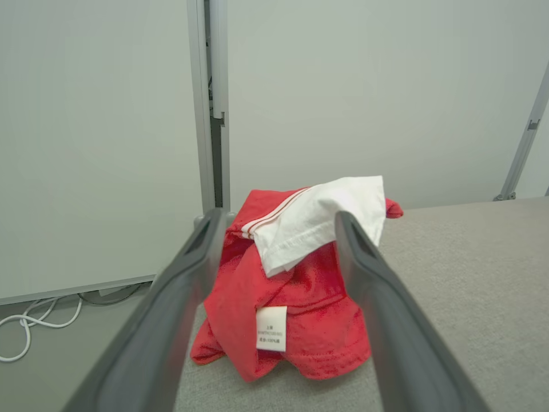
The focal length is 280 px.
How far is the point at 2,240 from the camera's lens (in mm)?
612

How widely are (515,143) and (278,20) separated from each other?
3.305 ft

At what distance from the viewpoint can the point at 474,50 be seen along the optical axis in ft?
2.524

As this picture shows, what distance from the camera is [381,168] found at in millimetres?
855

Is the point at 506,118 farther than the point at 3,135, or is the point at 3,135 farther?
the point at 506,118

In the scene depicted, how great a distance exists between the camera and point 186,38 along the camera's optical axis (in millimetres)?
563

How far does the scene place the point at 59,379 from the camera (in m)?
0.577

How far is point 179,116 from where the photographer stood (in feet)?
2.046

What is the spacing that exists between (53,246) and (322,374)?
0.718m

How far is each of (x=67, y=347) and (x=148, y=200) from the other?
0.392m

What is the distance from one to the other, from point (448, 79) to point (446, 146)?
0.215 m

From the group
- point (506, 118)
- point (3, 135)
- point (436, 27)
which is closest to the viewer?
point (3, 135)

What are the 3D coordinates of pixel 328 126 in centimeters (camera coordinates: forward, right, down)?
(74.1, 14.2, -21.1)

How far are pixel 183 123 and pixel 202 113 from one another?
0.161 ft

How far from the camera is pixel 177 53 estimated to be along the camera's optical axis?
0.570 meters

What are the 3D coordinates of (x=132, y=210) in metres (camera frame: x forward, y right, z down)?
(0.680, -0.344, 0.012)

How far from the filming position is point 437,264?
35.4 centimetres

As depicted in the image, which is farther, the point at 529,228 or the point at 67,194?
the point at 67,194

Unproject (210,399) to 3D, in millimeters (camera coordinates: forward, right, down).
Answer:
(219, -51, 152)

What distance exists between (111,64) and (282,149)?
40.7 cm

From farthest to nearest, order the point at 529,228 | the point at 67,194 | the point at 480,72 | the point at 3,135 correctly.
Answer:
the point at 480,72 → the point at 67,194 → the point at 3,135 → the point at 529,228

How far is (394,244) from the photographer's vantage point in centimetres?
39.7

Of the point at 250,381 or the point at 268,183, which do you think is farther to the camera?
the point at 268,183
